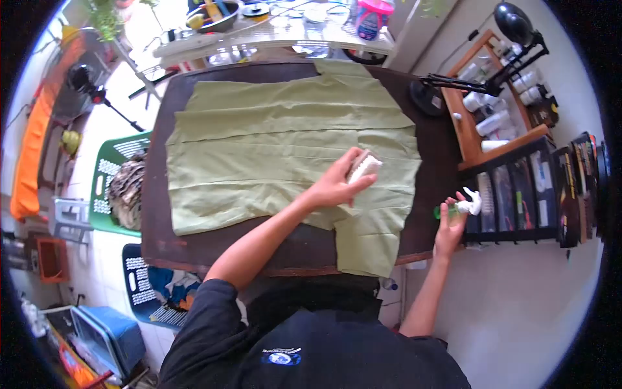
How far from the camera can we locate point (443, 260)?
0.366m

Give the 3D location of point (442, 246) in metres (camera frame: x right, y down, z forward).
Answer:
(0.319, 0.127, 0.367)

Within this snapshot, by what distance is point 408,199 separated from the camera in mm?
447

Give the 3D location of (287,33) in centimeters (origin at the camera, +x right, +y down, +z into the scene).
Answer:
(-5.2, -49.2, 47.2)

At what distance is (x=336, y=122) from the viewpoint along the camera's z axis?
0.490m

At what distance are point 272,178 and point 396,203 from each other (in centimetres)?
30.0

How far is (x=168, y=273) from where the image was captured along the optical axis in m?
0.805

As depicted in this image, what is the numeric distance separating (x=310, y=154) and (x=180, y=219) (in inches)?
13.74

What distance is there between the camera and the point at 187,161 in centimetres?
44.1

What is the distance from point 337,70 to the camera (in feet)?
1.637

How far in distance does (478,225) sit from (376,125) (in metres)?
0.414

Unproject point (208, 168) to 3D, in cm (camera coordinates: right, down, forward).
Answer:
(-23.4, -5.7, 44.2)

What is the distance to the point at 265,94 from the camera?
18.61 inches

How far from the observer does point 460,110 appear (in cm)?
43.8

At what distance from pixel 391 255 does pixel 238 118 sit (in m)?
0.509

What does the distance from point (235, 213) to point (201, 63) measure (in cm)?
71.4

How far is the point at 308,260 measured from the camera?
1.463ft

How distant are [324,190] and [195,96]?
1.459 feet

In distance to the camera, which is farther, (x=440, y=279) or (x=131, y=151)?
(x=131, y=151)
